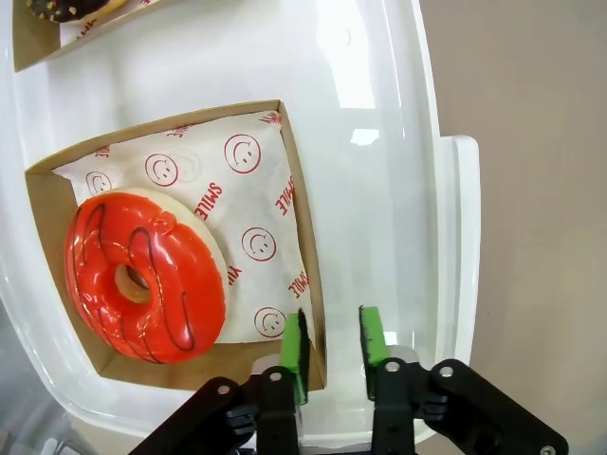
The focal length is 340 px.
whats closer to the camera the point at (22, 335) or the point at (465, 48)
The point at (465, 48)
How much distance separates the camera from the point at (267, 89)?
5.6 in
Work out how far the point at (112, 321) is from the camera's viewpoint.
5.8 in
What's the range from the camera to the point at (73, 235)?
5.6 in
